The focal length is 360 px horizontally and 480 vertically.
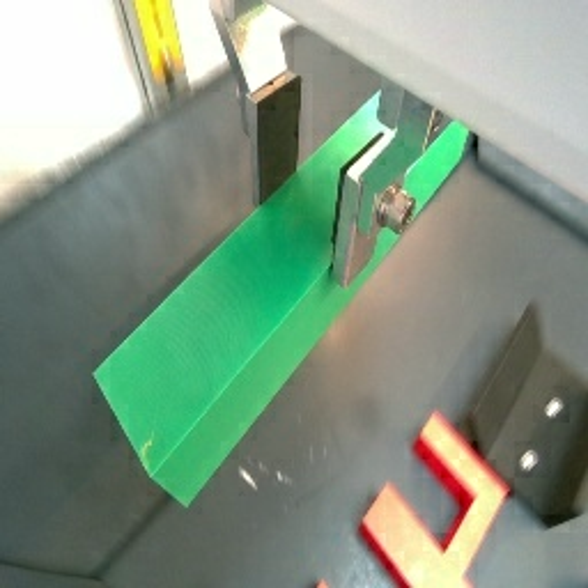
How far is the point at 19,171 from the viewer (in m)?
0.277

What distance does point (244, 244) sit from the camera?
0.514 ft

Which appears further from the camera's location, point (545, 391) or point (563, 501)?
point (545, 391)

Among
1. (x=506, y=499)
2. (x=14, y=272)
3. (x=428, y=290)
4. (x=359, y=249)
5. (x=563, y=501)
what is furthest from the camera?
(x=428, y=290)

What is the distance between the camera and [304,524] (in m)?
0.296

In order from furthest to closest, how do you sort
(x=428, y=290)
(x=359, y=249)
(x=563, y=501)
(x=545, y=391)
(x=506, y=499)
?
(x=428, y=290) > (x=545, y=391) > (x=506, y=499) > (x=563, y=501) > (x=359, y=249)

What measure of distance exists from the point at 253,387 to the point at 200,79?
24.9 cm

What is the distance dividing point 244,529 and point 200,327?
0.678 feet

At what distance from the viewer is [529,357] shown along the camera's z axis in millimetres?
340

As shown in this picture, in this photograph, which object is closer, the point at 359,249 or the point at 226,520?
the point at 359,249

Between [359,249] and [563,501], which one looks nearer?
[359,249]

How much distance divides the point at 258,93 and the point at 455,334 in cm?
31.0

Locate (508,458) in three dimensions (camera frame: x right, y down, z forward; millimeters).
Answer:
(192, 105, 309)

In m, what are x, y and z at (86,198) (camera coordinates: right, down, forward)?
(-0.152, -0.056, 0.270)

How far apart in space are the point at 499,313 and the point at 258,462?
0.278 metres

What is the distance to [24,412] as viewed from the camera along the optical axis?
0.255m

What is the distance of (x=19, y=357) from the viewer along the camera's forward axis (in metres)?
0.253

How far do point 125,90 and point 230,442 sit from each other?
26.8 centimetres

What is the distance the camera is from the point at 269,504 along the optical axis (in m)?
0.304

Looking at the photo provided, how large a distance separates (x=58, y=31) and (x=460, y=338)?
41.3 centimetres

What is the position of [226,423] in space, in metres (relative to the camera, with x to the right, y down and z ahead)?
(-0.024, 0.038, 0.142)

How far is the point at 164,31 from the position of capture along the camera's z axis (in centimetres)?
30.8

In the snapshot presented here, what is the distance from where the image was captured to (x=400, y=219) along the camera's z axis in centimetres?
11.9
